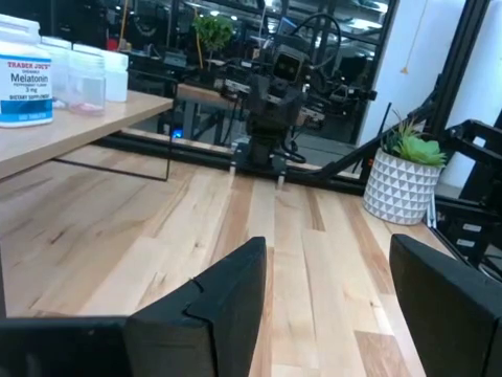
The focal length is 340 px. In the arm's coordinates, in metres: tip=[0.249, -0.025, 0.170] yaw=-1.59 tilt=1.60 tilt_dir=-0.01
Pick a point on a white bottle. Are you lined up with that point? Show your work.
White bottle: pixel (7, 64)
Where the gripper would land, going straight down: below the picture
Offset right in the picture: about -0.238 m
Offset up in the picture: about 0.172 m
Picture right, in the arm's axes = (cos(yaw), sin(yaw)) = (cos(-1.59), sin(-1.59)) = (-0.019, -1.000)
Picture up, in the arm's axes = (-sin(yaw), cos(yaw)) = (1.000, -0.019)
Move = offset right * picture right + offset up * picture up = -0.238 * (-0.019, -1.000) + 0.172 * (1.000, -0.019) = (0.177, 0.235) m
Target = tip + move = (0.249, -0.025) + (0.177, 0.235) = (0.426, 0.210) m
Distance to move = sqrt(0.177^2 + 0.235^2) = 0.294 m
Lined up (within 0.02 m)? 0.294 >= 0.02, so no
